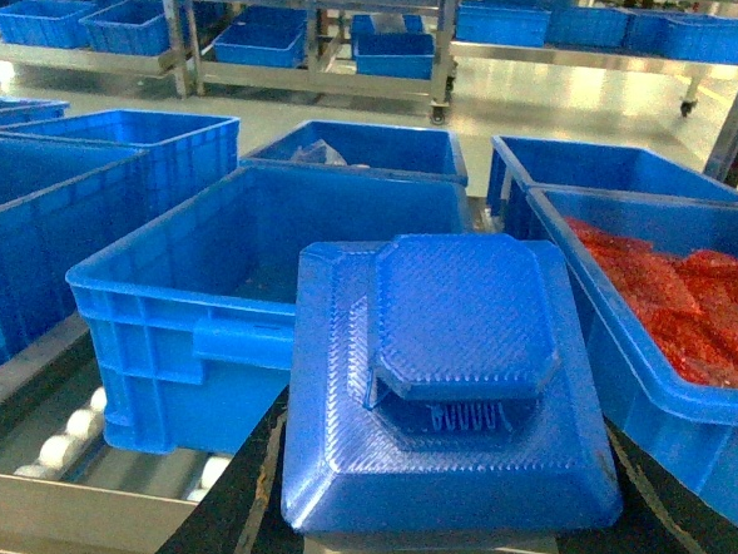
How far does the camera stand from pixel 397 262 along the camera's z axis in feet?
0.244

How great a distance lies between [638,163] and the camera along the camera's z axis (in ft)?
3.621

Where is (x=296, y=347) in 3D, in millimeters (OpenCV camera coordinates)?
(-11, 10, 74)

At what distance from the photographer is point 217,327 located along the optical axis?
0.354 m

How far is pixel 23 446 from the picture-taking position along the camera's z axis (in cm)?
46.3

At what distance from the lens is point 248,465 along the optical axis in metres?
0.068

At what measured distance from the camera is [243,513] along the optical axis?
2.40 inches

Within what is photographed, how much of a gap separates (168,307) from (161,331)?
23mm

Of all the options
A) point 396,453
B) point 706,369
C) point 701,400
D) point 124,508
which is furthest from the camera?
point 706,369

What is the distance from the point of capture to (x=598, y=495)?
6.6 cm

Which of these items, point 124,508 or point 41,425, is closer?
point 124,508

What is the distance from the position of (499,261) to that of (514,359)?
0.058ft

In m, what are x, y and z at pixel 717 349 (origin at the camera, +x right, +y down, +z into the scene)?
(0.360, 0.075, 0.514)

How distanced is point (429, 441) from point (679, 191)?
1044 mm

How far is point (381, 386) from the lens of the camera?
66 millimetres

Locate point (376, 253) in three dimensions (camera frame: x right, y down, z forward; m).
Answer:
(0.001, -0.003, 0.077)

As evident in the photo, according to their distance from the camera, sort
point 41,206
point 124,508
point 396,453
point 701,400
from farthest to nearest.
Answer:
point 41,206 > point 124,508 > point 701,400 > point 396,453

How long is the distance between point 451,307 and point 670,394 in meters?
0.271

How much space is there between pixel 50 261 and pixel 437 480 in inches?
25.59

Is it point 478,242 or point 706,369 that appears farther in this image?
point 706,369

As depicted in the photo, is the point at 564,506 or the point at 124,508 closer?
the point at 564,506

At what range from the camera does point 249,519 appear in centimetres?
6.0
